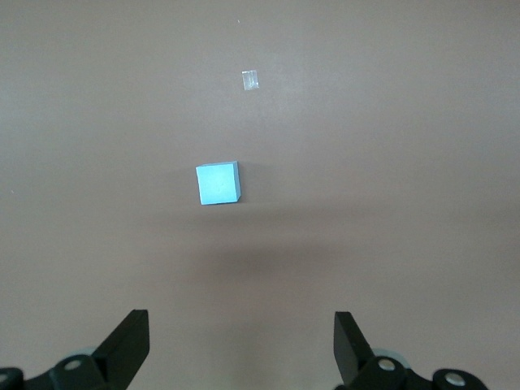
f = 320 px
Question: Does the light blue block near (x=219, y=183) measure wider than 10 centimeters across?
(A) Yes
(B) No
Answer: (B) No

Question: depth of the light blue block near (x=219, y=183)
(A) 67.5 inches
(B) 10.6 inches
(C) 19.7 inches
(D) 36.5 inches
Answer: (C) 19.7 inches

